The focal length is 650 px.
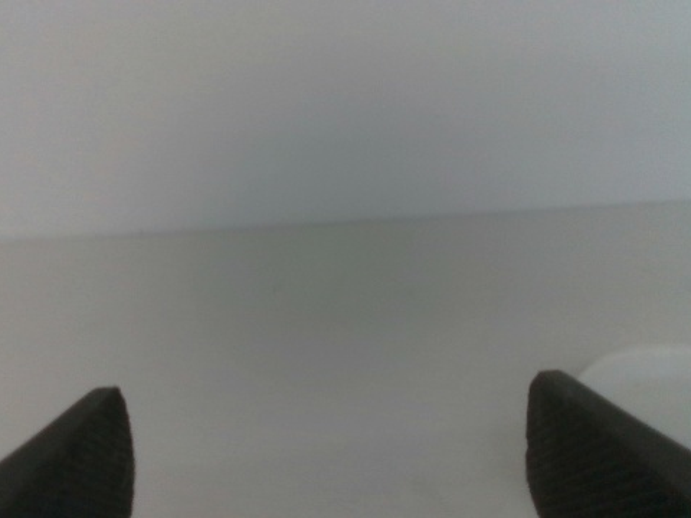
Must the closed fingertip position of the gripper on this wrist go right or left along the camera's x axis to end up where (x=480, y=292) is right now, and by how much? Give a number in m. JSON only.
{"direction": "right", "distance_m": 0.116}

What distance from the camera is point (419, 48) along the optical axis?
60.7 cm

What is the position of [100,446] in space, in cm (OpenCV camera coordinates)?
(-3.8, 2.9, 10.0)

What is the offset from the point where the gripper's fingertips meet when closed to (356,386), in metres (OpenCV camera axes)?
(0.008, 0.058, 0.329)

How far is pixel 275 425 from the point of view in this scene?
41.1cm

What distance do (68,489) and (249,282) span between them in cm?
48.1

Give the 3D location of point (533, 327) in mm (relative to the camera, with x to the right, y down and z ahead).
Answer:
(148, 54, 521)

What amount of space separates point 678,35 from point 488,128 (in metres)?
0.197

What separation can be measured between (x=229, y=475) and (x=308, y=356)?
0.405 feet

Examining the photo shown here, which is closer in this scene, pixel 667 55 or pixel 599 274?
pixel 599 274

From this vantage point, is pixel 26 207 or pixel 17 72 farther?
pixel 26 207

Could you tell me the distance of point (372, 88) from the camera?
2.027ft

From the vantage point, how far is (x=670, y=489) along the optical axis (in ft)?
0.258

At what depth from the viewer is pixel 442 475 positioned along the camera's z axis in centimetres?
37.8

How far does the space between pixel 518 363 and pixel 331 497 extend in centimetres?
18.5

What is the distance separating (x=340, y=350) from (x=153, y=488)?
17.5 cm

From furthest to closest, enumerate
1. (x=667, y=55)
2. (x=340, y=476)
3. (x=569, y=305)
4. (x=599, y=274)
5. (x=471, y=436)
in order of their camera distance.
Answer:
(x=667, y=55) > (x=599, y=274) > (x=569, y=305) > (x=471, y=436) > (x=340, y=476)

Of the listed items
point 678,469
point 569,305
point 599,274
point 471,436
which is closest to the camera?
point 678,469

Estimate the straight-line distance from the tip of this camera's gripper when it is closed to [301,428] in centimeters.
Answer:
30.2

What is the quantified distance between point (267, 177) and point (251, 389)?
0.265 metres

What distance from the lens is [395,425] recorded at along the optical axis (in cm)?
41.5

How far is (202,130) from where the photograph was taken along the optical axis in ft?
2.002

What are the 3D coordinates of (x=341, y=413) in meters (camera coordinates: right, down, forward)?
(-0.002, 0.101, 0.423)

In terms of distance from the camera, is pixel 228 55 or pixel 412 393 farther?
pixel 228 55

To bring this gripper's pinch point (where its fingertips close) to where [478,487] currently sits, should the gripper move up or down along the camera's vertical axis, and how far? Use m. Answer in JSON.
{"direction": "down", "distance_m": 0.100}

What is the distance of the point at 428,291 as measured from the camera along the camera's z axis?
1.851ft

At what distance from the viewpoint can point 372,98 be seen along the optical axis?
0.622m
